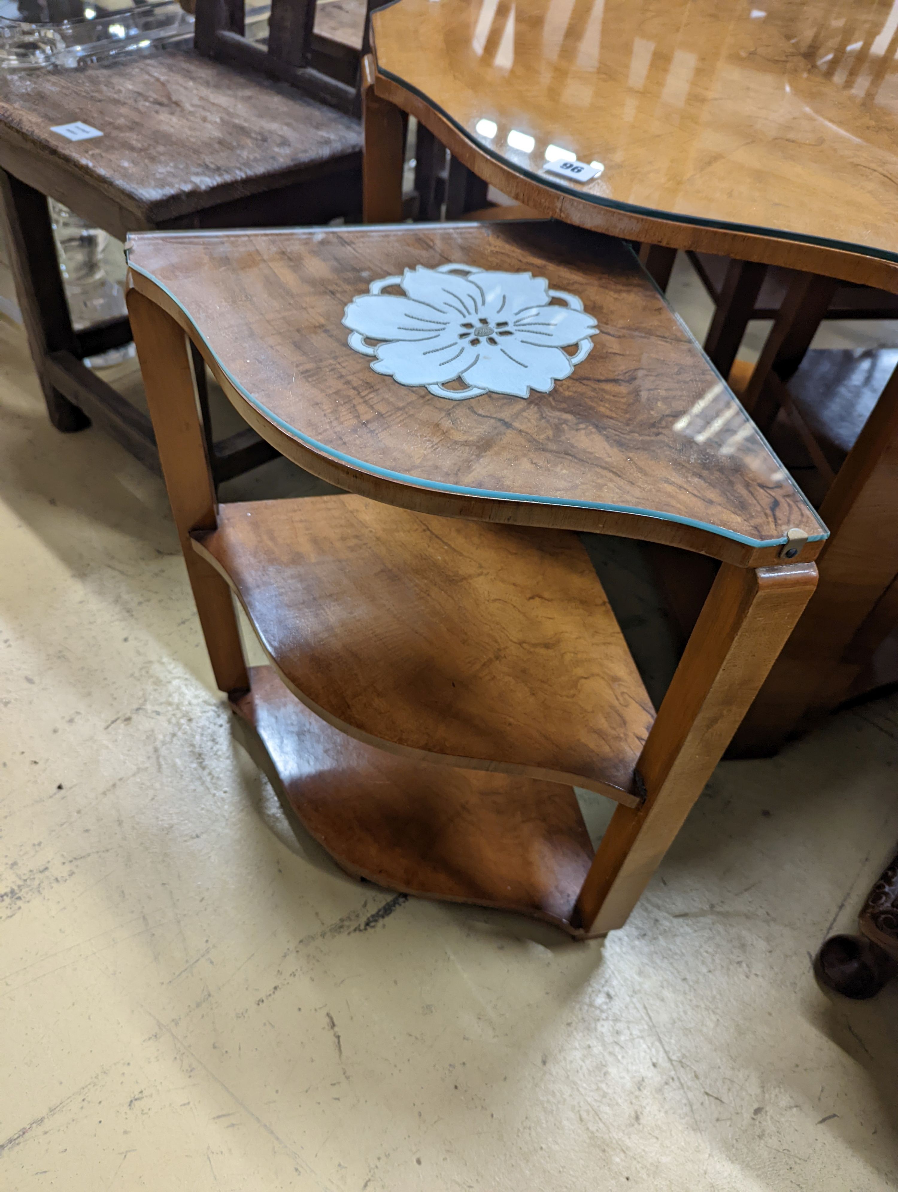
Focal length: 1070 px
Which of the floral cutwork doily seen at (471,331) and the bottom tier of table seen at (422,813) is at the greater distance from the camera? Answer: It would be the bottom tier of table.
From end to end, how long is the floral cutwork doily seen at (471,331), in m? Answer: Roughly 0.175 m at its longest.
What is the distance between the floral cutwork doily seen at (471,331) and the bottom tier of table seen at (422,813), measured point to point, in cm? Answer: 47.3 cm
